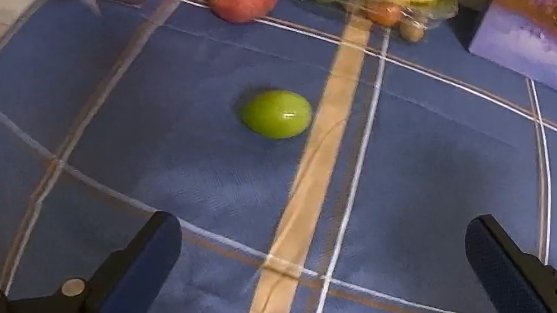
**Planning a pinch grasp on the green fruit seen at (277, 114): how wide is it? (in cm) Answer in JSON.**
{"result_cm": 3.8}

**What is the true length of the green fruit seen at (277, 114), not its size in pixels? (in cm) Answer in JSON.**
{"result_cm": 5.8}

